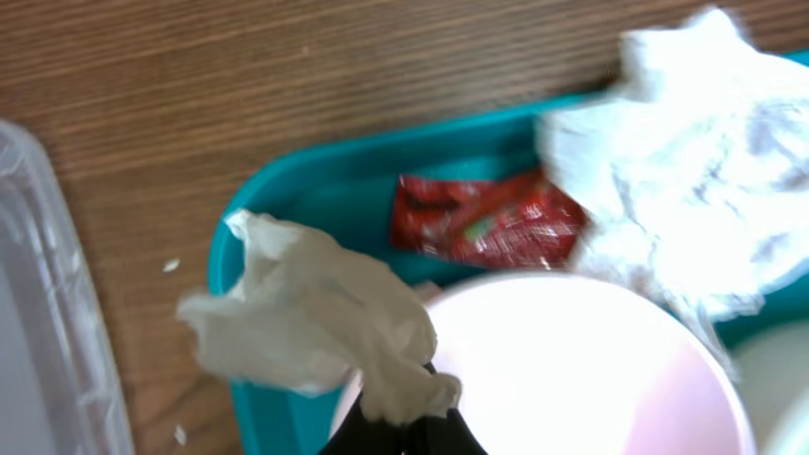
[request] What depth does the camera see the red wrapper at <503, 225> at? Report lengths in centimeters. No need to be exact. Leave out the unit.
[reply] 14
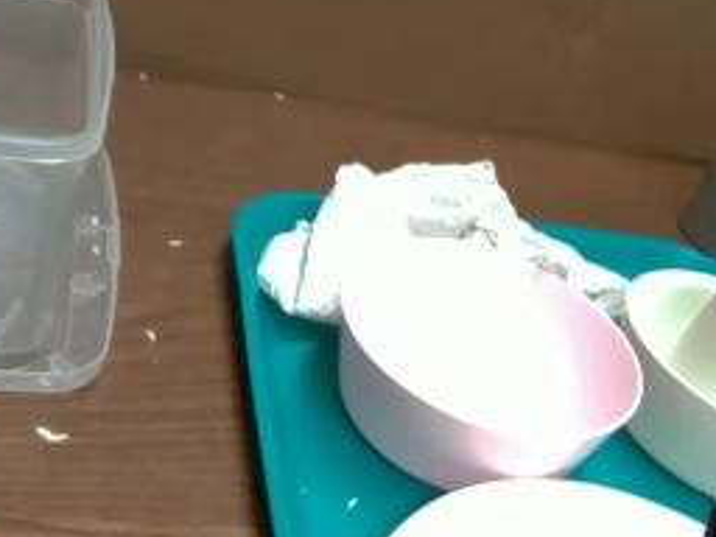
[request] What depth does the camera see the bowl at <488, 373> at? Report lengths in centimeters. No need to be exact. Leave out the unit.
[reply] 37
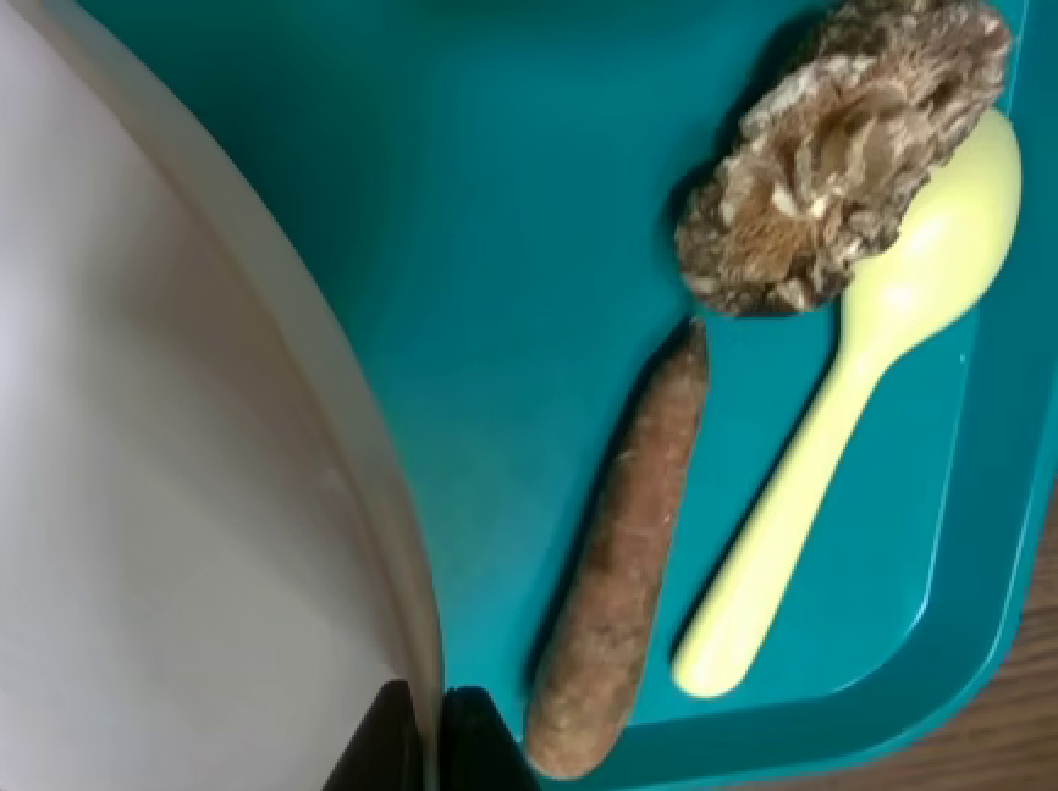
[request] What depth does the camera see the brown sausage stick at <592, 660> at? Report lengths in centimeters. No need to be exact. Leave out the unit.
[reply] 20
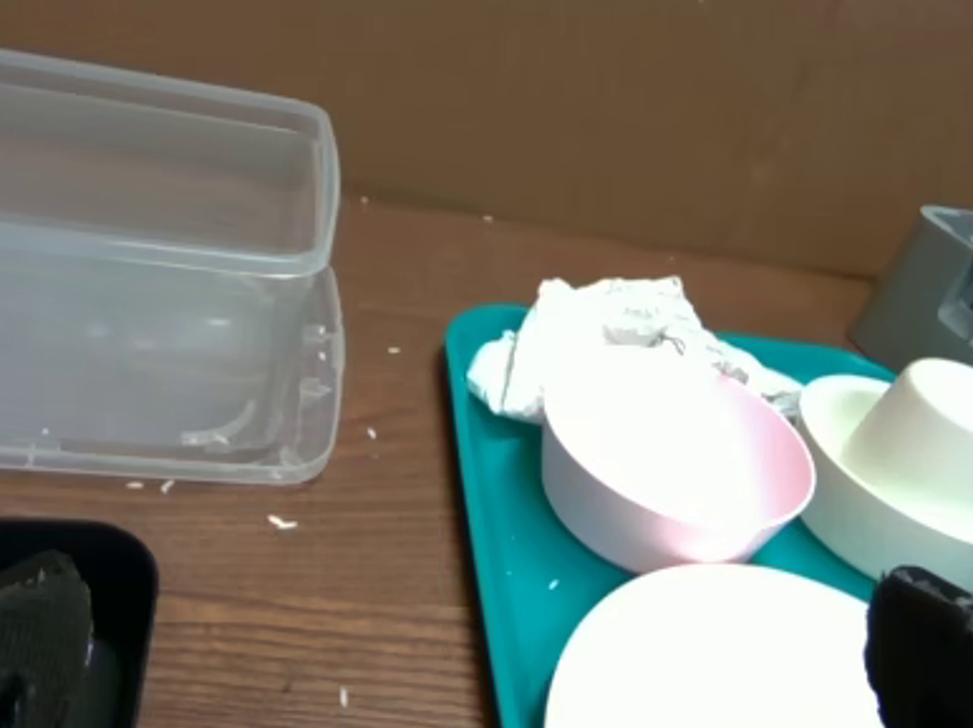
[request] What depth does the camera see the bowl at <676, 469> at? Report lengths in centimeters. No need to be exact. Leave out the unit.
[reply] 37
